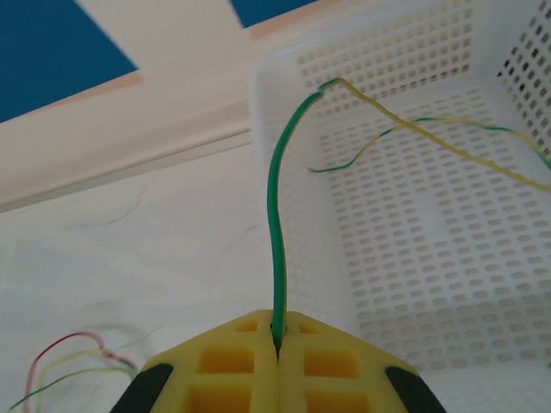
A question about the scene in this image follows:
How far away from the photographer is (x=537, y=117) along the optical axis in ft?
0.95

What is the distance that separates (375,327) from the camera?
11.46 inches

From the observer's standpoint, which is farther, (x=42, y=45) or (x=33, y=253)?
(x=33, y=253)

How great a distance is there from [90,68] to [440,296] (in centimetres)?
40.9

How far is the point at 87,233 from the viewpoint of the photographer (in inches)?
18.45

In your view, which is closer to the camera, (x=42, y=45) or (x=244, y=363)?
(x=244, y=363)

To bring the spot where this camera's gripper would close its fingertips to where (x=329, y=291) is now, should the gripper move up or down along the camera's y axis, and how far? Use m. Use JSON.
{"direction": "down", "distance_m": 0.041}

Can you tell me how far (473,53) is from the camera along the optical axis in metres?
0.33

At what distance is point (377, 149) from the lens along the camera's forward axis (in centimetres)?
35.8

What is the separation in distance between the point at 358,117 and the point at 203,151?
20.8 centimetres

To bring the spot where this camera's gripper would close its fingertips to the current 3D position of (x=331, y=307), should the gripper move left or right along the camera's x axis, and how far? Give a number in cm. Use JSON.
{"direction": "right", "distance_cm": 4.8}

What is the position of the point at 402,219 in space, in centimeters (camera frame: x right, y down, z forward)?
(12.2, 1.3, 32.0)

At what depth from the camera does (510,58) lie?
1.017ft

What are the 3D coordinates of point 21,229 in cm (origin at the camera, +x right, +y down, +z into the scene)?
(-39.5, 3.6, 52.4)

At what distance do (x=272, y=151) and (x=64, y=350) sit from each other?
35.2 centimetres

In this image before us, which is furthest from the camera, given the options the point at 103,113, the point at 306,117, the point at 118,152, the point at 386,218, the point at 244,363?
the point at 118,152

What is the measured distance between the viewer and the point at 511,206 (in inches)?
11.45

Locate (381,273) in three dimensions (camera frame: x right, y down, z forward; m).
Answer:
(0.098, 0.061, 0.307)

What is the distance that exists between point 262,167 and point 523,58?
0.824 ft

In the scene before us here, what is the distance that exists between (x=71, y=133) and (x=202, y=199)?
20.1 cm

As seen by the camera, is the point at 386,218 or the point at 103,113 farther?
the point at 103,113

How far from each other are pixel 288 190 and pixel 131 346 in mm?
252

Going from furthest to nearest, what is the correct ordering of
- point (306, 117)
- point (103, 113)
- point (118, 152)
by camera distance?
1. point (118, 152)
2. point (103, 113)
3. point (306, 117)

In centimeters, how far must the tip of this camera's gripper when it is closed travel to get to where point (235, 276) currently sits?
27.6

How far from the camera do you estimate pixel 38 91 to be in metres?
0.38

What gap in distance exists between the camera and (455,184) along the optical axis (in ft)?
1.04

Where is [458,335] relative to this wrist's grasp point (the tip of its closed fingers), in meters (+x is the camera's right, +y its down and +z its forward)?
(0.146, 0.070, 0.174)
